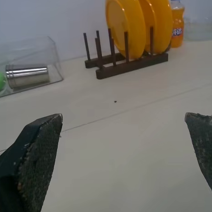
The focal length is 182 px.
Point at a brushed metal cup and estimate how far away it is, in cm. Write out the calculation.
Pixel: (26, 76)
Edge pixels: (6, 78), (49, 76)
Size in pixels = sqrt((49 - 6)^2 + (78 - 76)^2) = 43 px
Actual size: about 9.8 cm
Distance = focal length * actual size / size in pixels = 182 * 9.8 / 43 = 41.5 cm
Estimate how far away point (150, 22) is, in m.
0.427
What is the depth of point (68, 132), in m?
0.275
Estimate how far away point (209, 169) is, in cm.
7.9
